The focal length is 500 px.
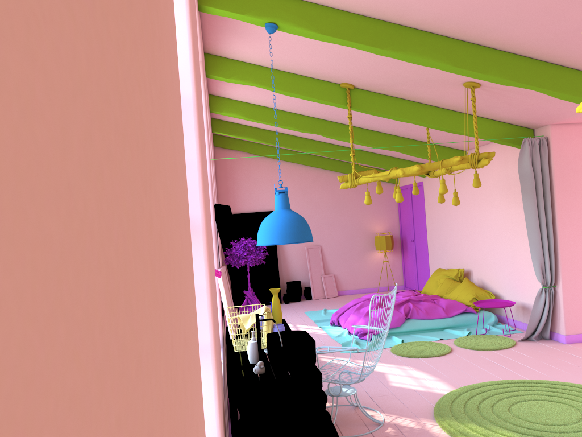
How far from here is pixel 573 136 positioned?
6760mm

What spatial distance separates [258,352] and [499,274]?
5.69 m

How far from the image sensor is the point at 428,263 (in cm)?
1107

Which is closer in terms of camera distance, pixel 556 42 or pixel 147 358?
pixel 147 358

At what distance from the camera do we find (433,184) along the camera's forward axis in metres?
10.5

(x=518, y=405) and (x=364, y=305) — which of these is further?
(x=364, y=305)

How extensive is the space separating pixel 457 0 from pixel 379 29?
77cm

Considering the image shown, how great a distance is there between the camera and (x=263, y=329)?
188 inches

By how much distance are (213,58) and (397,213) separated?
7460 millimetres

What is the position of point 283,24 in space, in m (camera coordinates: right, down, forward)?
(-0.06, -1.80, 4.56)

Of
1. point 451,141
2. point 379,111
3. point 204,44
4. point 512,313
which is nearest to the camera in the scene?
point 204,44

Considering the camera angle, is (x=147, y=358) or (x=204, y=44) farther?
(x=204, y=44)

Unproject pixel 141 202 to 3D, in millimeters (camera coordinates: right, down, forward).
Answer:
(-140, -20, 470)

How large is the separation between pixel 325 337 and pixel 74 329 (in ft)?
26.6

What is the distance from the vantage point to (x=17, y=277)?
18 centimetres

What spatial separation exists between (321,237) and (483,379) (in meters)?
7.12

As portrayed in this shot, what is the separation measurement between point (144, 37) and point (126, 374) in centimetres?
40

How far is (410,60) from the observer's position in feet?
15.7

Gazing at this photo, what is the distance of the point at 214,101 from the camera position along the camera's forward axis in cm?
843

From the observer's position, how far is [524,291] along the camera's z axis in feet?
24.8

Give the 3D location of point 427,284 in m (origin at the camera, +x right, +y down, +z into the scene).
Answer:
(2.62, 1.16, 9.69)

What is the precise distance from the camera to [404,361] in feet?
21.2

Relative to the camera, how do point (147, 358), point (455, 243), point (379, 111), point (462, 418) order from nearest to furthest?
point (147, 358) < point (462, 418) < point (379, 111) < point (455, 243)
